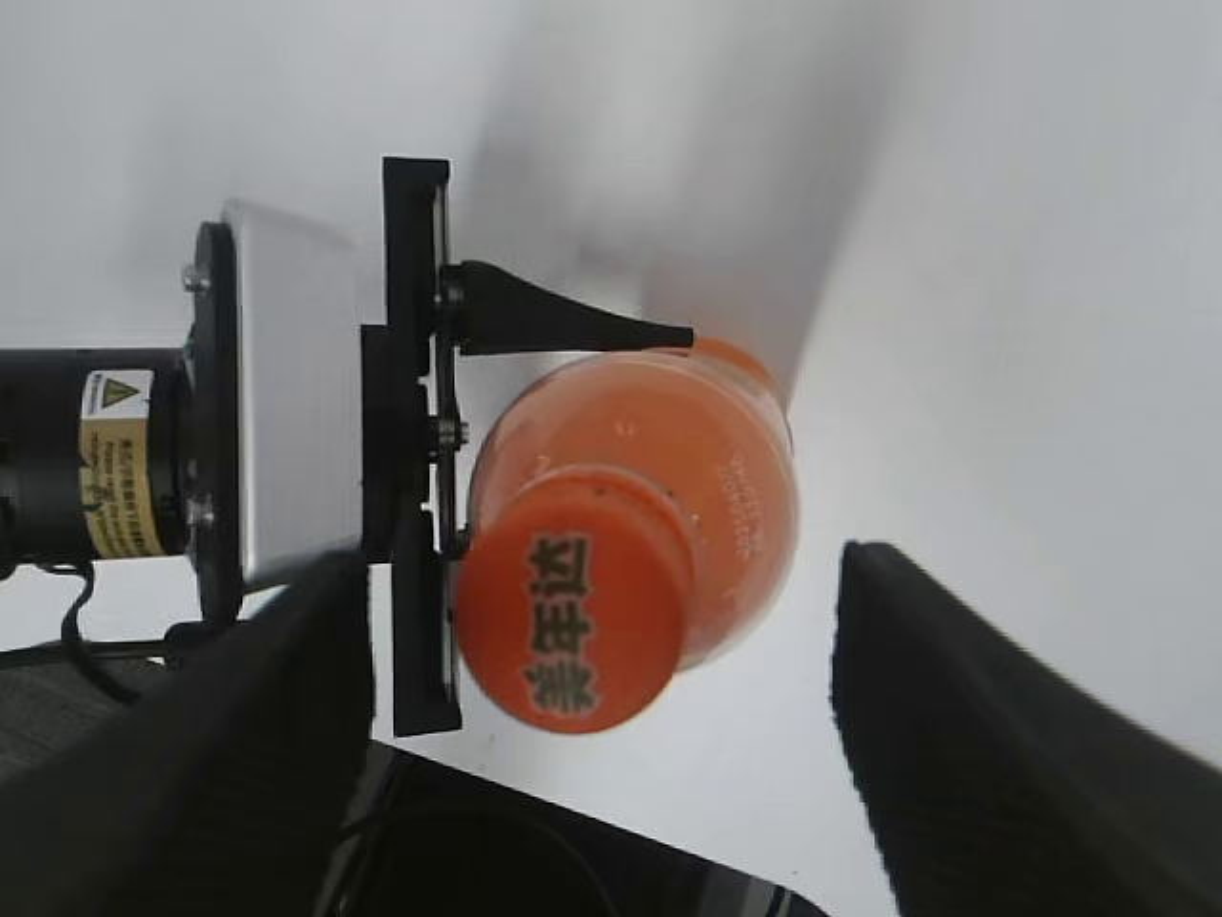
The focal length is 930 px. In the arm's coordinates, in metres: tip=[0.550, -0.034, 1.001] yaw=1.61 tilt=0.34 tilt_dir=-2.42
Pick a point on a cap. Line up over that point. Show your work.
Cap: pixel (571, 627)
Where the gripper would land: (606, 620)
Gap right in the image ≈ -0.002 m
Gap up in the image ≈ 0.003 m
Image right, in the arm's axes = (cos(yaw), sin(yaw)) = (cos(1.61), sin(1.61)) = (-0.039, 0.999)
Image up, in the arm's axes = (-sin(yaw), cos(yaw)) = (-0.999, -0.039)
Move = gap right × image right + gap up × image up = -0.002 × (-0.039, 0.999) + 0.003 × (-0.999, -0.039) = (-0.003, -0.002) m
Target = tip + move = (0.550, -0.034) + (-0.003, -0.002) = (0.547, -0.036) m
Length of the move = √((-0.003)² + (-0.002)²) = 0.004 m
Lined up already (within 0.02 m)? 0.004 < 0.02, so yes
